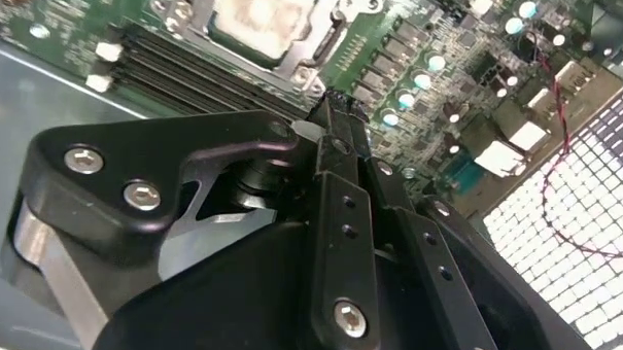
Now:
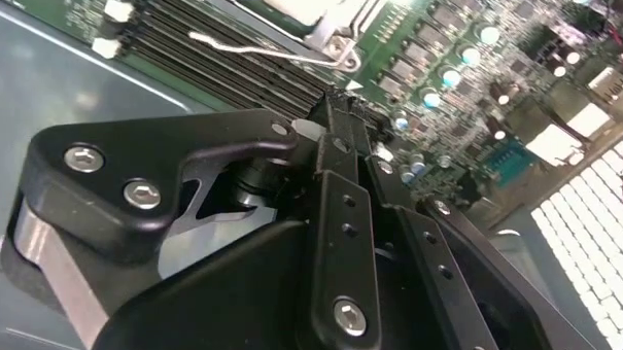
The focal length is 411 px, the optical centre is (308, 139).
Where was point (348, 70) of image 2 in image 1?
[314, 95]
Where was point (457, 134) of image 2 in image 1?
[418, 148]
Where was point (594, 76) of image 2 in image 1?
[533, 96]
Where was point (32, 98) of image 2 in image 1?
[35, 126]
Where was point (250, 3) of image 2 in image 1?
[224, 41]
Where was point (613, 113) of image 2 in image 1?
[550, 129]
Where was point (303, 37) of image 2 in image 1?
[271, 68]
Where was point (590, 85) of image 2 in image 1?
[530, 104]
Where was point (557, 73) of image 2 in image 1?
[499, 94]
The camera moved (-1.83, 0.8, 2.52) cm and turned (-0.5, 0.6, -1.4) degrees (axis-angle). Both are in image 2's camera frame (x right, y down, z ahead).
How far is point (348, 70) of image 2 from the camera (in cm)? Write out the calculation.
Match in image 1: (314, 95)
Lens distortion: small
Without the rotation = (314, 95) rotated by (0.5, -0.6, 1.4) degrees = (311, 91)
Disparity in x = 311 − 348 = -37 px
Pixels from centre = 311 − 308 = 3 px
Depth = (focal length × move right − pixels from centre × move ahead) / disparity = (411 × (-1.83) − 3 × 2.52) / (-37) = (-752.13 − 7.56) / (-37) = -759.69 / (-37) = 20.5 cm
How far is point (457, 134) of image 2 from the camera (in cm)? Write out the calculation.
Match in image 1: (418, 148)
Lens distortion: small
Without the rotation = (418, 148) rotated by (0.5, -0.6, 1.4) degrees = (413, 147)
Disparity in x = 413 − 457 = -44 px
Pixels from centre = 413 − 308 = 105 px
Depth = (focal length × move right − pixels from centre × move ahead) / disparity = (411 × (-1.83) − 105 × 2.52) / (-44) = (-752.13 − 264.6) / (-44) = -1016.73 / (-44) = 23.1 cm
